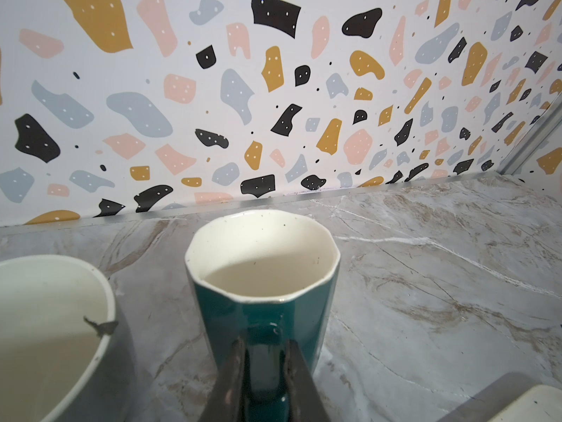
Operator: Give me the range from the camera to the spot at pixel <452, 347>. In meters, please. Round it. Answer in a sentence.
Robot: From where the picture was taken, the spot at pixel <452, 347> is about 0.24 m away.
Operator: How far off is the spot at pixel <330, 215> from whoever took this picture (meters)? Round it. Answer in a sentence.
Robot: The camera is separated from the spot at pixel <330, 215> by 0.35 m.
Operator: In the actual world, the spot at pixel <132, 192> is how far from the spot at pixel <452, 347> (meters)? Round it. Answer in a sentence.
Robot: Measured in 3D, the distance from the spot at pixel <132, 192> to the spot at pixel <452, 347> is 0.39 m.
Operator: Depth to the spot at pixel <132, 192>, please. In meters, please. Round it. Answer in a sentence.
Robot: The depth of the spot at pixel <132, 192> is 0.29 m.
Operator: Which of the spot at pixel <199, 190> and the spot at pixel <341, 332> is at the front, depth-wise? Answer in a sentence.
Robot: Between the spot at pixel <199, 190> and the spot at pixel <341, 332>, the lens is nearest to the spot at pixel <341, 332>.
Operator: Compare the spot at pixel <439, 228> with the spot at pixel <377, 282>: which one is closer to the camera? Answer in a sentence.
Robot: Of the spot at pixel <377, 282> and the spot at pixel <439, 228>, the one nearer the lens is the spot at pixel <377, 282>.
